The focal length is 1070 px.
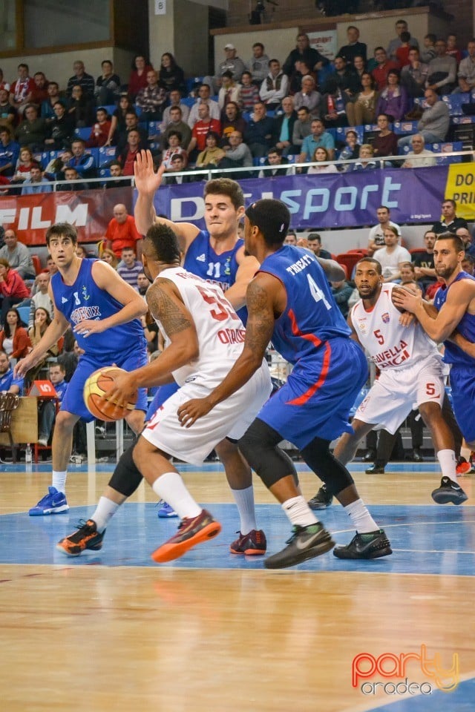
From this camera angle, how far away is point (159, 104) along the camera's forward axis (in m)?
21.0

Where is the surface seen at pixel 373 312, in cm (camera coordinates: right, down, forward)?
(109, -35, 858)

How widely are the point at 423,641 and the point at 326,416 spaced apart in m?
1.92

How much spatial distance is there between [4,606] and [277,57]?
1966 cm

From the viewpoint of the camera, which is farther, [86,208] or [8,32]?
[8,32]

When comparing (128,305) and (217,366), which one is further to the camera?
(128,305)

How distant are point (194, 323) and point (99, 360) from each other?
2.87m

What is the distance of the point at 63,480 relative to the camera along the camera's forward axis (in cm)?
793

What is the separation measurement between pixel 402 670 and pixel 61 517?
4.97 meters

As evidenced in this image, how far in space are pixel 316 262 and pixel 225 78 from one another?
16047 mm

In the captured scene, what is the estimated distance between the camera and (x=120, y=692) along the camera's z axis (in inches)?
109

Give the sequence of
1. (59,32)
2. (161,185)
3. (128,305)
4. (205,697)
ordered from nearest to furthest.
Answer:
(205,697)
(128,305)
(161,185)
(59,32)

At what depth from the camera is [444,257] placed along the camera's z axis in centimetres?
747

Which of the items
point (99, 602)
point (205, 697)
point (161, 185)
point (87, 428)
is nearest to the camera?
point (205, 697)

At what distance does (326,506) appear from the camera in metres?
7.90

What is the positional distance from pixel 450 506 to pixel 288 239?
7687mm

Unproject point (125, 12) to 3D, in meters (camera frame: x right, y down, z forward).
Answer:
(-2.53, -7.79, 24.19)

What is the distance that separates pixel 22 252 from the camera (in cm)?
1861

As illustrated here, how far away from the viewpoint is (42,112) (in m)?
22.7

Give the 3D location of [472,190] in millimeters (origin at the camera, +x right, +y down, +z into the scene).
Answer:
(3311, -2328, 15055)

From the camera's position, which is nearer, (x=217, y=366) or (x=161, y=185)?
(x=217, y=366)

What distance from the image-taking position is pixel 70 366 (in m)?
15.2

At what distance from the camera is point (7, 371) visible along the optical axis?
1561cm
